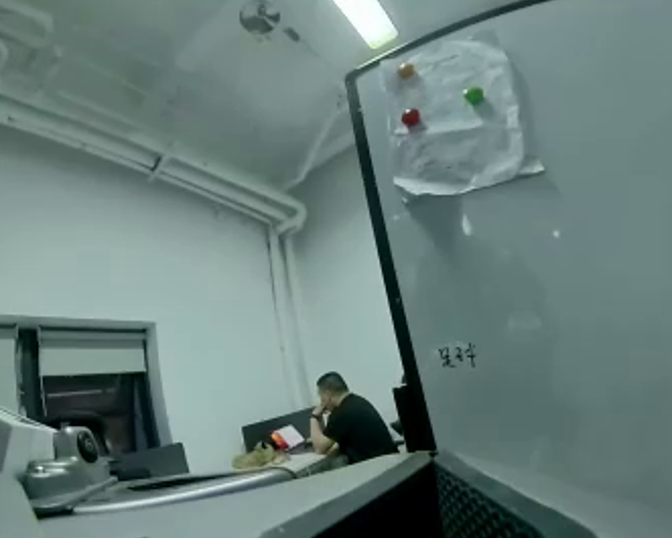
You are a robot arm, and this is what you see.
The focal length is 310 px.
The board at 658,266 lies at a distance from point 348,283 of about 2.53 m.
The image puts the board at 658,266 at a depth of 0.22 m.
Of point 547,33 and point 163,407, the more remote from the camera is point 163,407.
From the lens, point 250,132 is about 2.94 m away.
